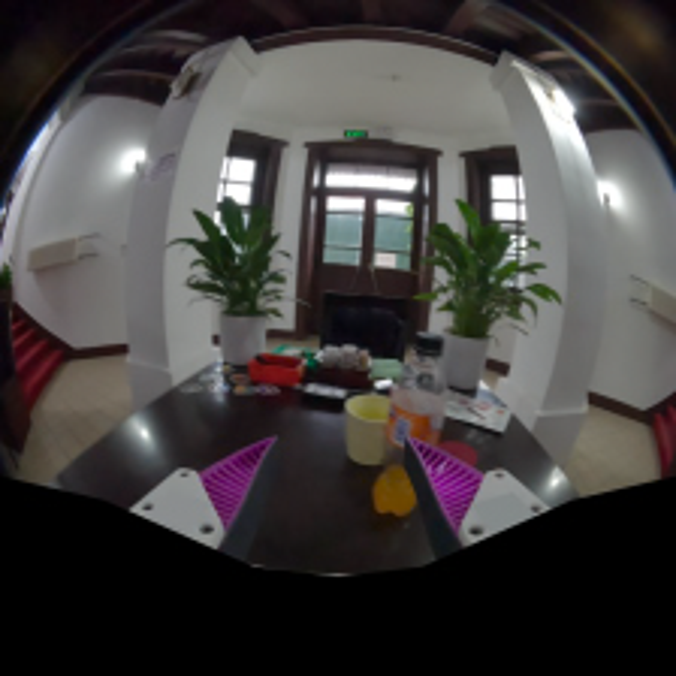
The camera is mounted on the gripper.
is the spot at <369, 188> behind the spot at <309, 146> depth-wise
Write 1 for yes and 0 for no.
1
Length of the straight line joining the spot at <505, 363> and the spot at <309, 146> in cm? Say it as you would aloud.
Four hundred sixteen centimetres.
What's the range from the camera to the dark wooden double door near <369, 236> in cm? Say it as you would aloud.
Three hundred eighty-one centimetres.
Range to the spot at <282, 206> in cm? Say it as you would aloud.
Three hundred thirty-seven centimetres.
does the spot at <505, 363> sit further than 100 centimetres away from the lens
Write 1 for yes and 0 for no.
1
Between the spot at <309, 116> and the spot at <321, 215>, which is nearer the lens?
The spot at <309, 116>.
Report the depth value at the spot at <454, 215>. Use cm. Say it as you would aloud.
Three hundred thirty-four centimetres.
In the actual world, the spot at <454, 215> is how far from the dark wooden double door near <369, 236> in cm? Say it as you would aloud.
One hundred thirty-five centimetres.
